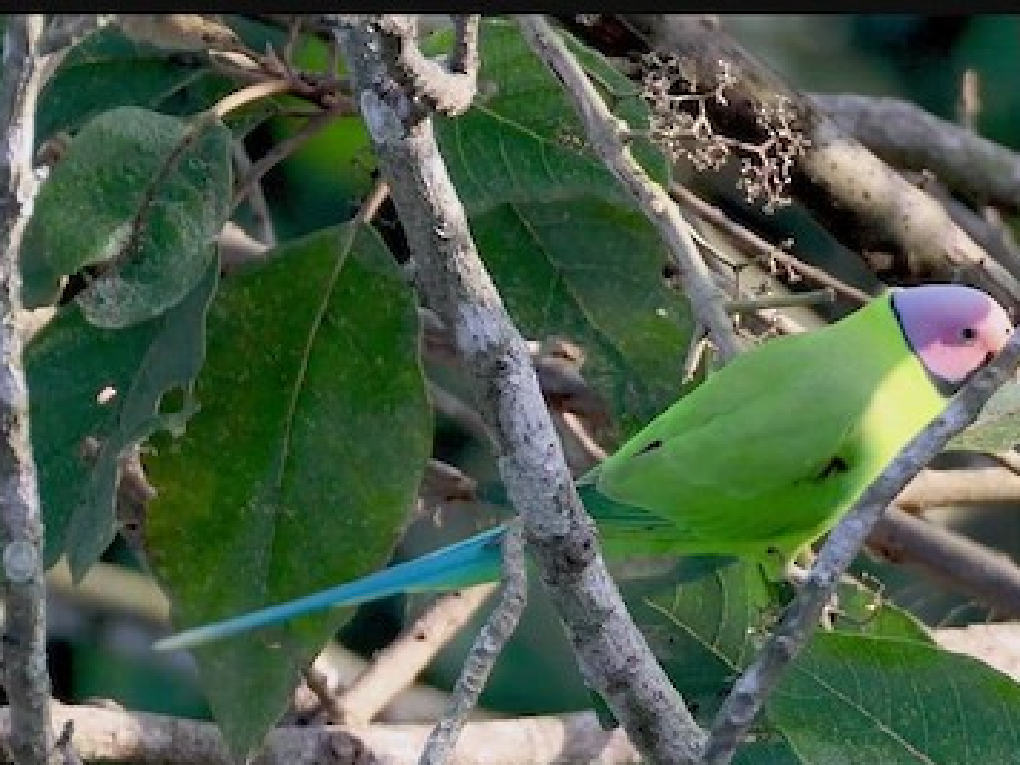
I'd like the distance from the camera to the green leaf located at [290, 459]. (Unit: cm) 127.2 cm
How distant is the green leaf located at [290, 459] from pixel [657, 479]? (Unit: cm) 14.5 cm
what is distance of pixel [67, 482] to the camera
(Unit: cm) 128.4 cm
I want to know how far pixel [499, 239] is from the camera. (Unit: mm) 1340 mm
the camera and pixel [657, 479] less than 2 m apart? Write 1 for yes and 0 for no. 1
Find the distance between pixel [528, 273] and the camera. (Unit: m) 1.335 m
